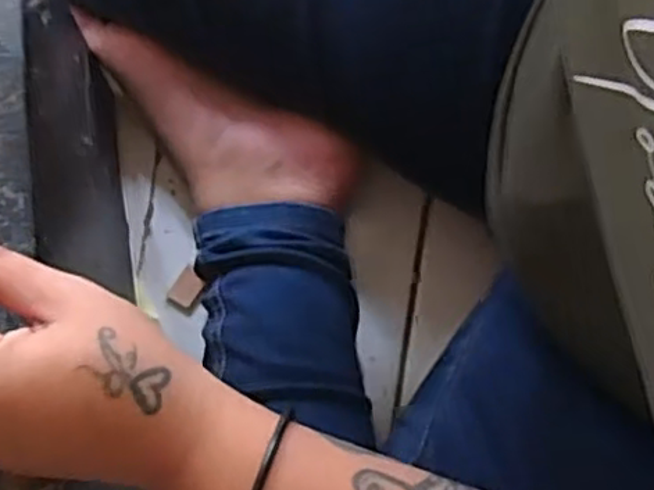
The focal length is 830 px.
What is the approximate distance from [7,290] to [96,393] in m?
0.051

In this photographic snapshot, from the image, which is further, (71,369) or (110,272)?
(110,272)

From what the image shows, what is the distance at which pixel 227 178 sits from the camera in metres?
0.495

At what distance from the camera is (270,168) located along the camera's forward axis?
0.486 meters

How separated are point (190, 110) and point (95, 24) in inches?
3.10

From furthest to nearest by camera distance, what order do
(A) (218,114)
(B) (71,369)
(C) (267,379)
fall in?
(A) (218,114) → (C) (267,379) → (B) (71,369)

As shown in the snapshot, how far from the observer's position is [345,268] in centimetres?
48.2

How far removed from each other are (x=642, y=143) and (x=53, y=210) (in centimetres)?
31.2

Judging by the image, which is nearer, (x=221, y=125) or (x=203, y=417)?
(x=203, y=417)

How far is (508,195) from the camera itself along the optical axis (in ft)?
1.236

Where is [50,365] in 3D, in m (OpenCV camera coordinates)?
(-0.086, 0.038, 0.254)

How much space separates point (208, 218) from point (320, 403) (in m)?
0.134

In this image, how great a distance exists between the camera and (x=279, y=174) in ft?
1.595

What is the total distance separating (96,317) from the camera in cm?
27.2

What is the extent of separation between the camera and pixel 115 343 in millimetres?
267

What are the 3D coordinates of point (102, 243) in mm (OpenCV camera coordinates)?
(-123, -1, 448)

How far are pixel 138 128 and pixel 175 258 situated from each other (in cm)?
9.4

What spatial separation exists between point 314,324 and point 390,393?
93mm

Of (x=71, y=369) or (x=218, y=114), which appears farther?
(x=218, y=114)

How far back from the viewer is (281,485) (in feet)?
0.887

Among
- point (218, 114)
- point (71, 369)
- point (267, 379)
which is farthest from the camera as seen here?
point (218, 114)

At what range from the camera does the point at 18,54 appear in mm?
338

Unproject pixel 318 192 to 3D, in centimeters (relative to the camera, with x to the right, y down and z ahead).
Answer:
(-0.5, -3.1, 48.5)
